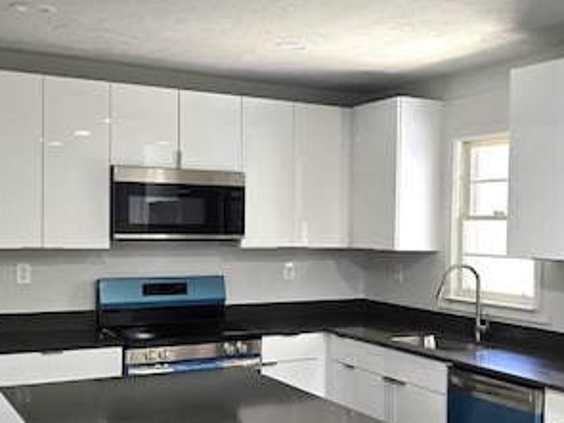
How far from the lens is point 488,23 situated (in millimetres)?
3561

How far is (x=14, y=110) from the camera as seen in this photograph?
168 inches

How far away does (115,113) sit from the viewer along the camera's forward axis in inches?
177

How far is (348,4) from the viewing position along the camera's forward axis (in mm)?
3330

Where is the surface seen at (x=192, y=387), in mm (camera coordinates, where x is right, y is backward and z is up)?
(-323, -2997, -642)

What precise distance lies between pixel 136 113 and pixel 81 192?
0.52 m

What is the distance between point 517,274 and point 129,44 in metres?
2.37

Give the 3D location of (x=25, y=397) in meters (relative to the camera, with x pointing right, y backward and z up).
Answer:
(-0.85, -2.82, -0.62)

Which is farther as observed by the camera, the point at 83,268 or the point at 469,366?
the point at 83,268

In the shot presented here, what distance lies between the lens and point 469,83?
462cm

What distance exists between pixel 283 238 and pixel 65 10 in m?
1.94

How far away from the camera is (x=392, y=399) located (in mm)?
4094

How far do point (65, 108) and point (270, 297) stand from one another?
5.83 feet

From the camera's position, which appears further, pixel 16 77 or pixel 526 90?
pixel 16 77

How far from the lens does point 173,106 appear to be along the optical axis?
15.2 feet

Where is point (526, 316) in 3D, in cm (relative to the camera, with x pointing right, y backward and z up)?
(127, -408, -54)

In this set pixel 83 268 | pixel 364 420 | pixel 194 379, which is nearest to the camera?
pixel 364 420

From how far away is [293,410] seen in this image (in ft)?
8.63

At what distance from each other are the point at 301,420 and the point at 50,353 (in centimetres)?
195

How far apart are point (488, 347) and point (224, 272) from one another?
1.82 meters

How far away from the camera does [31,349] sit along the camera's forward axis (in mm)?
4030

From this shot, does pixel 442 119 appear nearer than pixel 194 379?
No

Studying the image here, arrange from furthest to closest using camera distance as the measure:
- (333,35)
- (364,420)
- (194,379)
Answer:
(333,35)
(194,379)
(364,420)
